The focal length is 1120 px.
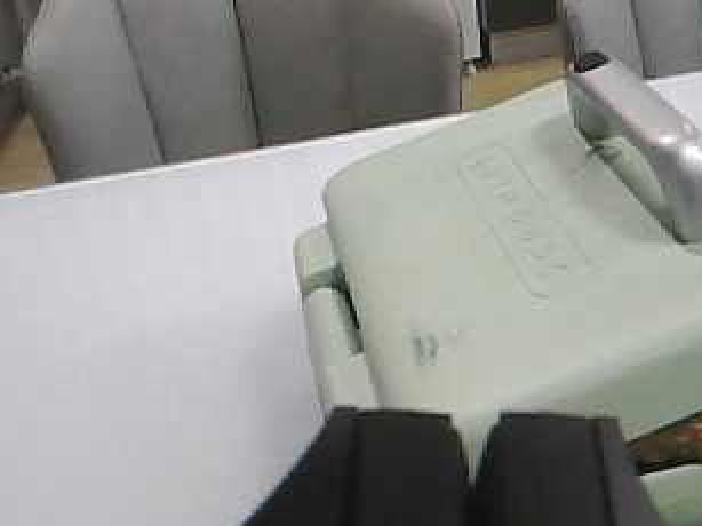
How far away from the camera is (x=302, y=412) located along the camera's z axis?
1.928 feet

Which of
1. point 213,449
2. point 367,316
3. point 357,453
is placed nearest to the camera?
point 357,453

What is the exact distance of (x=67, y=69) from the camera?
1.251 m

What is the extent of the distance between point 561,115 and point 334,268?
0.136 metres

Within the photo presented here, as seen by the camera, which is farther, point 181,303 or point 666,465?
point 181,303

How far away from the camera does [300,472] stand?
0.104 meters

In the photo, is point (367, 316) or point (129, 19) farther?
point (129, 19)

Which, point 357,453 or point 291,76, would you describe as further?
point 291,76

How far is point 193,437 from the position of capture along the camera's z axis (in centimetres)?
58.2

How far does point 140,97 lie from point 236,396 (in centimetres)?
78.8

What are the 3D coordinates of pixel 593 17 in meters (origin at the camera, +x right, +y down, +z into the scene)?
(0.282, -0.287, 1.284)

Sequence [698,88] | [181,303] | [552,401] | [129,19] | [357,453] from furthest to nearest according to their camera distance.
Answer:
[129,19] → [698,88] → [181,303] → [552,401] → [357,453]

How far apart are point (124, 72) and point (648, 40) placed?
2.069 feet

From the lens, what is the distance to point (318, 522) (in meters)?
0.095

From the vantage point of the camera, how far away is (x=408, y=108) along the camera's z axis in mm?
1307

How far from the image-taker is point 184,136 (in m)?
1.366

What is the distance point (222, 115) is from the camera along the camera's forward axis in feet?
4.510

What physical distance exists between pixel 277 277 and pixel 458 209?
0.239 meters

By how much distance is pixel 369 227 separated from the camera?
532 millimetres

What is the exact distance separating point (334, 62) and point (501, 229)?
890 mm

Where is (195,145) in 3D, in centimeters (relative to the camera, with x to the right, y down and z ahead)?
(-18.4, -14.1, 137.2)

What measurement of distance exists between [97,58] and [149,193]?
0.445 m

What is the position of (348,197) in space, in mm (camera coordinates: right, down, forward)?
(-1, -33, 566)
